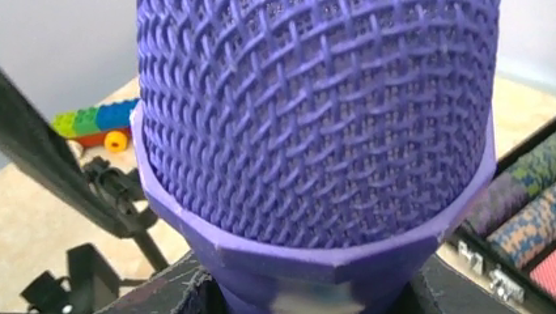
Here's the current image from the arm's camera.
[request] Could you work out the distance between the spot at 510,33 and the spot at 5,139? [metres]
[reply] About 0.633 m.
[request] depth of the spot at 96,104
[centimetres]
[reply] About 93.6 cm.
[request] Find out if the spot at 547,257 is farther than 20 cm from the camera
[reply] Yes.
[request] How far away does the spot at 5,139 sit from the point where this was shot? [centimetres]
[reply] About 23.0 cm.
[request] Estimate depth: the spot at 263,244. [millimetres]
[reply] About 66 mm.
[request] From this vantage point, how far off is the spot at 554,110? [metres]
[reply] About 0.639 m.
